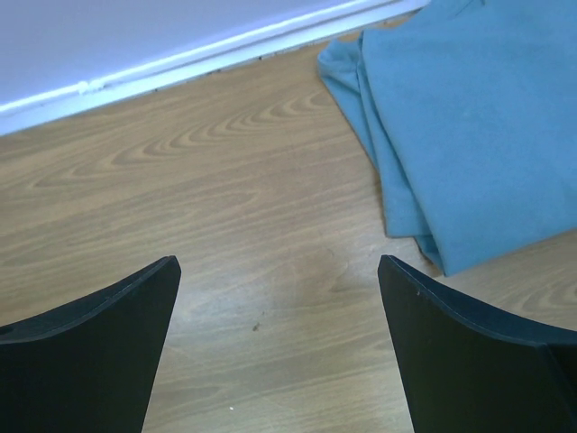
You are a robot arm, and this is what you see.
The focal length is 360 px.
From the lens, the spot at pixel x=102, y=357 is about 91 millimetres away.
The camera is separated from the spot at pixel x=259, y=235 by 339 millimetres.
The direct distance between the spot at pixel x=39, y=398 and the spot at pixel x=463, y=202 works out to 293 millimetres.
The spot at pixel x=475, y=100 and the spot at pixel x=160, y=291 are 296 millimetres apart.
Measured in 3D, the distance from the spot at pixel x=102, y=357 to the spot at pixel x=244, y=193 is 263 millimetres.
